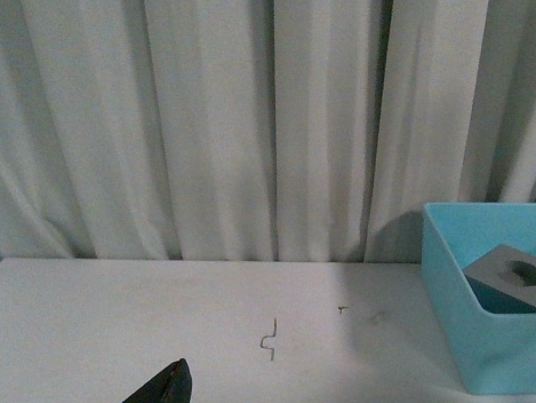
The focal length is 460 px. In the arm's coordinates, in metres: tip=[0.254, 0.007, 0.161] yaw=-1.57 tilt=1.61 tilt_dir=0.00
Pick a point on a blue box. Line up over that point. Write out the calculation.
Blue box: pixel (530, 348)
Going straight down, the gripper lands: below the image
Offset right in the image ≈ 0.180 m
Offset up in the image ≈ 0.240 m
Image right, in the arm's axes = (cos(yaw), sin(yaw)) = (cos(-1.57), sin(-1.57)) = (0.001, -1.000)
Image up, in the arm's axes = (-sin(yaw), cos(yaw)) = (1.000, 0.001)
Move = offset right × image right + offset up × image up = 0.180 × (0.001, -1.000) + 0.240 × (1.000, 0.001) = (0.240, -0.180) m
Target = tip + move = (0.254, 0.007) + (0.240, -0.180) = (0.494, -0.173) m
Length of the move = √(0.240² + (-0.180)²) = 0.300 m
Lined up before the move (within 0.02 m)? 0.300 ≥ 0.02, so no
